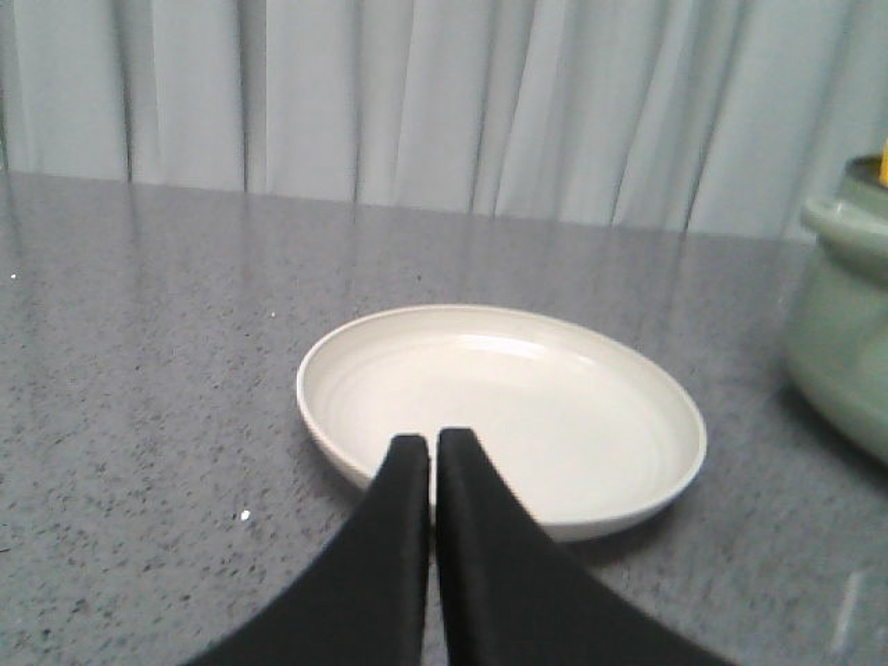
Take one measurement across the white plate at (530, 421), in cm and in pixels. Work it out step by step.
Physical span ≈ 18.9 cm
Edges: (303, 361), (698, 467)
Apparent span = sqrt((698 - 303)^2 + (467 - 361)^2) = 409 px
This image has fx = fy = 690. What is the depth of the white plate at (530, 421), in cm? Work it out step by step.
Distance from the camera = focal length * physical span / apparent span = 690 * 18.9 / 409 = 31.9 cm
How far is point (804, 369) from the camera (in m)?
0.376
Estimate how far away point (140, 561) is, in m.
0.255
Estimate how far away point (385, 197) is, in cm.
75.8
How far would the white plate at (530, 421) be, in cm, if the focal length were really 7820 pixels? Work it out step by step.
Distance from the camera = focal length * physical span / apparent span = 7820 * 18.9 / 409 = 361.4 cm
